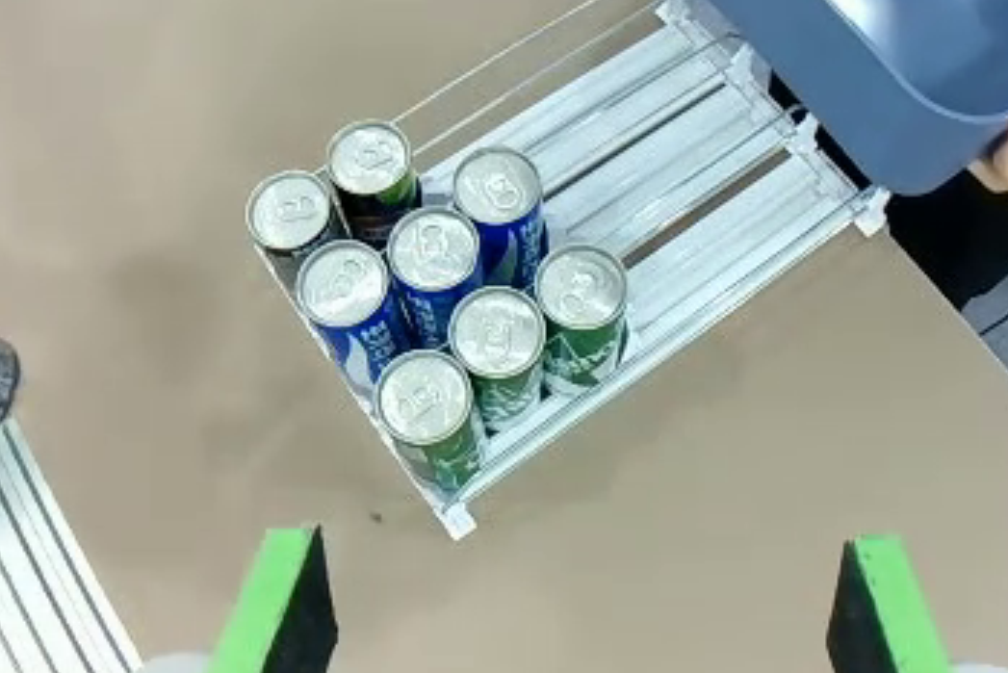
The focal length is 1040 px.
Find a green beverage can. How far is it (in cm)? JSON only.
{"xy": [581, 287], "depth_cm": 56.7}
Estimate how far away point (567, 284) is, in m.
0.57
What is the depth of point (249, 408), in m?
0.68
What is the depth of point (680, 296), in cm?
70.9
